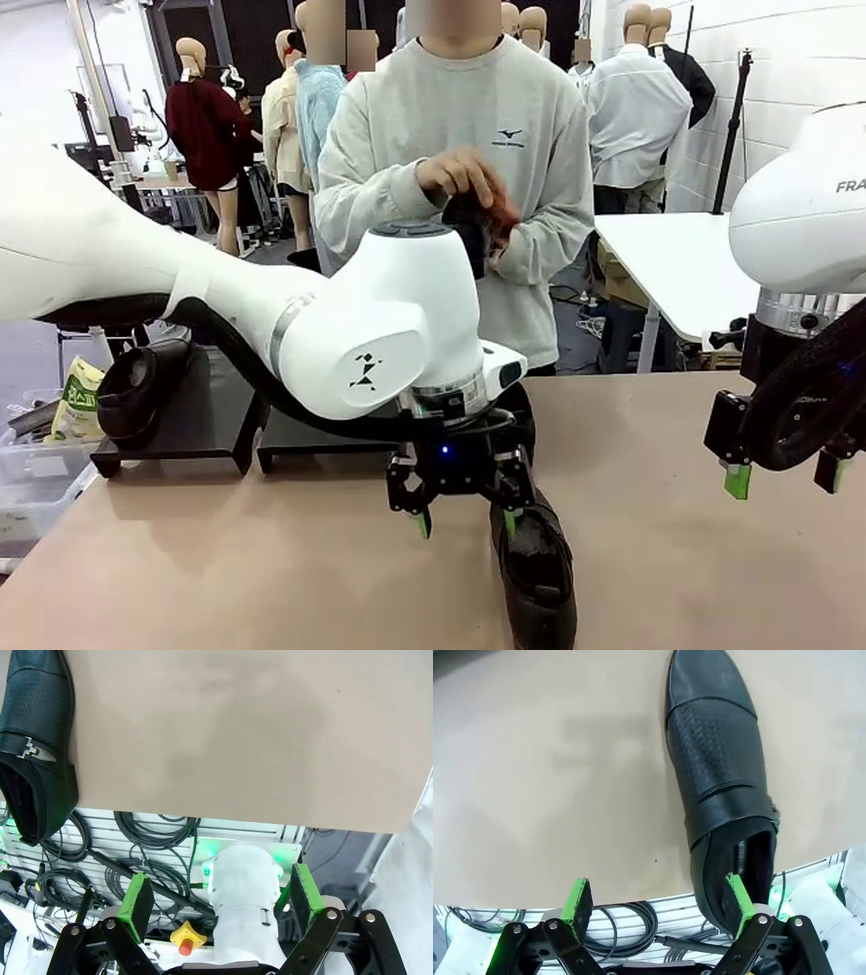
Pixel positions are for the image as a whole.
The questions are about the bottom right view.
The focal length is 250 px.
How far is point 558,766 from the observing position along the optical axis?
0.218 meters

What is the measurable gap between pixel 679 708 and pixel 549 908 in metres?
0.261

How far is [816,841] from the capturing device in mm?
273

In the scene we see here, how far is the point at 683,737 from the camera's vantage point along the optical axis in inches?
7.06

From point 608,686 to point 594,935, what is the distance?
1.521ft

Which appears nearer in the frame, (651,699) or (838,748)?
(651,699)

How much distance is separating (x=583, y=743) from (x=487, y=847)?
0.536 ft

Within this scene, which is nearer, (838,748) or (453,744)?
(453,744)

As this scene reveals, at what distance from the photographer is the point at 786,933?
0.087 m

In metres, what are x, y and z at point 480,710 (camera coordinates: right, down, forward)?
(-0.171, -0.105, 0.189)

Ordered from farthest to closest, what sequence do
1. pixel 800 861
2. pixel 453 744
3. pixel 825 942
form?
pixel 825 942 → pixel 800 861 → pixel 453 744

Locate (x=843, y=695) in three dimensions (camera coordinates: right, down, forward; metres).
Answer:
(0.249, -0.152, 0.213)

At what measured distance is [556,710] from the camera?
20.1cm

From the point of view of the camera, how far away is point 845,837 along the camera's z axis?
279 mm

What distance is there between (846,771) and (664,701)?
25.5 centimetres

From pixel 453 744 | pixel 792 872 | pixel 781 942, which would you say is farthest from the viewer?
pixel 792 872

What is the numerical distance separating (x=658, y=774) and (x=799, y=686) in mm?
191

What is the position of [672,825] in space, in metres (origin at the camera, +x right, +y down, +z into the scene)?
(0.024, 0.012, 0.246)

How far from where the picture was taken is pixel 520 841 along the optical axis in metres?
0.237

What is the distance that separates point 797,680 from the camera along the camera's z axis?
207 mm

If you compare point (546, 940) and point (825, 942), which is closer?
point (546, 940)

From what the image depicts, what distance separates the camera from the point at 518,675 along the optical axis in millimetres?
185

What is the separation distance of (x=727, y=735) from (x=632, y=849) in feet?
0.475
